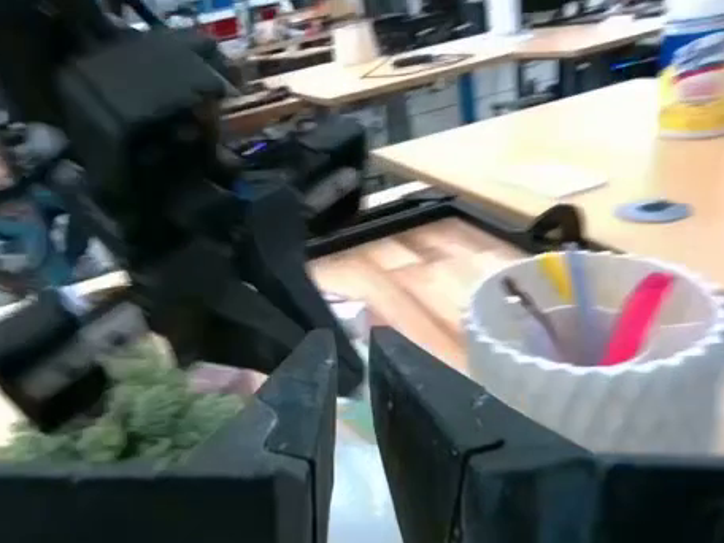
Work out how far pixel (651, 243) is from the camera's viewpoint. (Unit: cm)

Roughly 58.0 centimetres from the viewpoint.

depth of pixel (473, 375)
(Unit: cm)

Somewhere near 27.1 centimetres.

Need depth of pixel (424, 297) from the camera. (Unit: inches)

Approximately 21.3 inches.

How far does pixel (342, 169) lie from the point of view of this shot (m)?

It's about 0.245 metres away.

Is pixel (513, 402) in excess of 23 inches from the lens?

No

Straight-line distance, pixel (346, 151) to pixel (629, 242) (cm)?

Around 45.7 centimetres, point to point.

